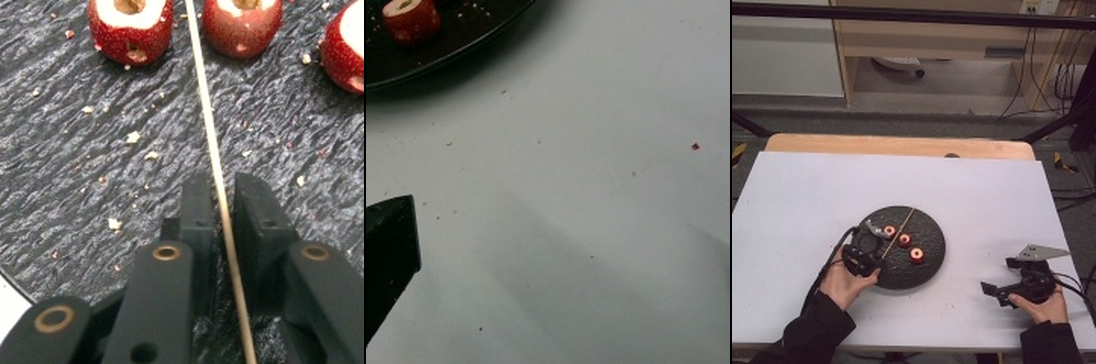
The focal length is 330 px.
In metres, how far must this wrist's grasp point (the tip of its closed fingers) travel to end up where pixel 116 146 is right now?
0.041

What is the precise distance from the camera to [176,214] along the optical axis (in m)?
0.110

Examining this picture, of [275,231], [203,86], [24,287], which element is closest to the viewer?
[275,231]

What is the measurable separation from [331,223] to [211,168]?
0.147 ft

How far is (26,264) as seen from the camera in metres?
0.100

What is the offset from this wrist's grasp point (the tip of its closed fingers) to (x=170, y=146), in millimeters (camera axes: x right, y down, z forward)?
(-16, -21, 6)

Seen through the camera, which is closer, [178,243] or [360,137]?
[178,243]

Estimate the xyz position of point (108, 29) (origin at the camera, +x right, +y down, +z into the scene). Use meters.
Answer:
(-0.024, -0.051, 0.109)

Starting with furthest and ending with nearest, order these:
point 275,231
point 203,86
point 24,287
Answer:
1. point 203,86
2. point 24,287
3. point 275,231

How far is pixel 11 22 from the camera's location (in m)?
0.122

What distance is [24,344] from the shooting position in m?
0.052

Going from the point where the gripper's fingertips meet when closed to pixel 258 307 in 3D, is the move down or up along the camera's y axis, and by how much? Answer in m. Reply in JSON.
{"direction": "down", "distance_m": 0.021}

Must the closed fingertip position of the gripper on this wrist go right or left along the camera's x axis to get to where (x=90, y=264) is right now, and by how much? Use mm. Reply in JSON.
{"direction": "left", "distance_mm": 40}

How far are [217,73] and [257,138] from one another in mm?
30

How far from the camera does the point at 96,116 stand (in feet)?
0.397

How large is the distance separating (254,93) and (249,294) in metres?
0.077

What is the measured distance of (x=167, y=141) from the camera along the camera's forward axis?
0.394 ft

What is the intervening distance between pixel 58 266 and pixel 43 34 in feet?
0.282

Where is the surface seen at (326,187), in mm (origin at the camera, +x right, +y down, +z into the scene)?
(51, 2, 115)

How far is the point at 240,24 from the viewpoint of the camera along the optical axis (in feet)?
0.375

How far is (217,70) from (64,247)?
3.34 inches

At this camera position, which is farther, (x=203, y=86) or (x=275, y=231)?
(x=203, y=86)

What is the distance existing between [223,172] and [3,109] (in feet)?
0.262

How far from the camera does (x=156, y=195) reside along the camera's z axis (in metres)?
0.114

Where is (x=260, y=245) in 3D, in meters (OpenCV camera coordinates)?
(0.017, 0.014, 0.072)

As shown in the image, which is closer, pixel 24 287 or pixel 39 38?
pixel 24 287

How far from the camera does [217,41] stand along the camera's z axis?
12.2cm
